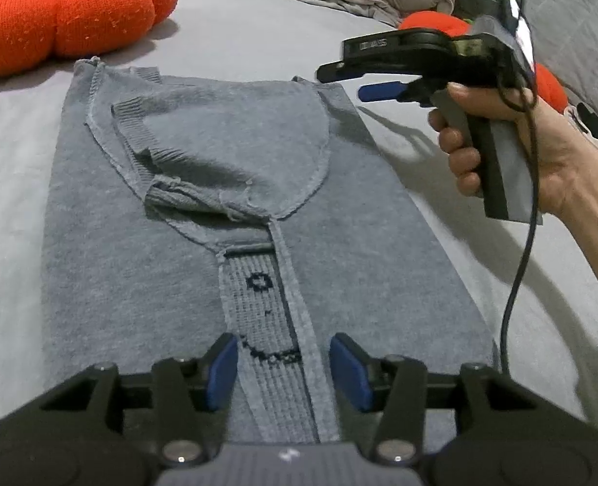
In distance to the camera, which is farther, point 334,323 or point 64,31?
point 64,31

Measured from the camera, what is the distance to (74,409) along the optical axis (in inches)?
2.75

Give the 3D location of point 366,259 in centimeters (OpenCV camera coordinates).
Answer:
(3.9, 1.0, 21.1)

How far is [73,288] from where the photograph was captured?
147 millimetres

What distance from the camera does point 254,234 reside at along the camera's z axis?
0.198 m

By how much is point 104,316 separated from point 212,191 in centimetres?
9.5

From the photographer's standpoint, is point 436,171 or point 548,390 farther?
point 436,171

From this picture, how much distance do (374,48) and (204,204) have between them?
182mm

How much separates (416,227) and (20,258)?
25.0cm

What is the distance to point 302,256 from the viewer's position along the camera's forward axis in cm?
19.9

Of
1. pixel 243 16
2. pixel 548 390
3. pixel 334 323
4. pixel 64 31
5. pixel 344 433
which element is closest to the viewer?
pixel 344 433

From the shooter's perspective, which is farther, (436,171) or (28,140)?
(436,171)

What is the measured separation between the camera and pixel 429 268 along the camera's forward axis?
0.222 meters

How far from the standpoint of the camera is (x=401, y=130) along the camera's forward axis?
0.375 m

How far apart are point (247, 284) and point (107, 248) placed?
2.96 inches

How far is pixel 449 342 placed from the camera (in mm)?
185

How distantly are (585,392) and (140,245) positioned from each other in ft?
1.097

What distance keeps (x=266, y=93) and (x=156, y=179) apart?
0.165m

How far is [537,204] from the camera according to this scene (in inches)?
8.31

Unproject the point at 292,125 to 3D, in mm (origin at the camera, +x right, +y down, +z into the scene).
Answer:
(-5, -95, 285)

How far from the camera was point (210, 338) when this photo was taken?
154 millimetres

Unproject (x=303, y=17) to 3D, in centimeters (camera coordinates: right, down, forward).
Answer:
(1.3, -46.5, 64.4)

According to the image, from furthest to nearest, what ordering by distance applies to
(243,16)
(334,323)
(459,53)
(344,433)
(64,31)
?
1. (243,16)
2. (64,31)
3. (459,53)
4. (334,323)
5. (344,433)
